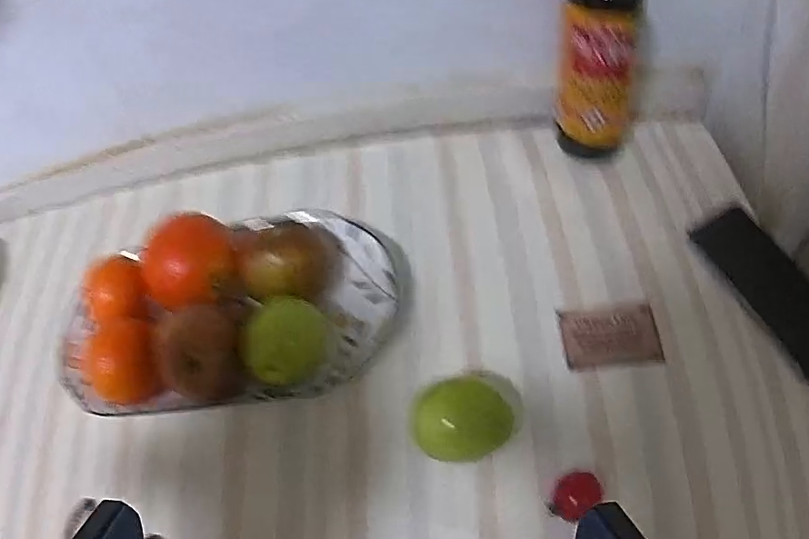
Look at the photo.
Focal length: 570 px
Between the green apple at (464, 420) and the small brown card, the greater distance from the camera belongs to the small brown card.
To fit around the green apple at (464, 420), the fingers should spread 6.1 cm.
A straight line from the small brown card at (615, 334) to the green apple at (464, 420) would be 14.2 cm long.
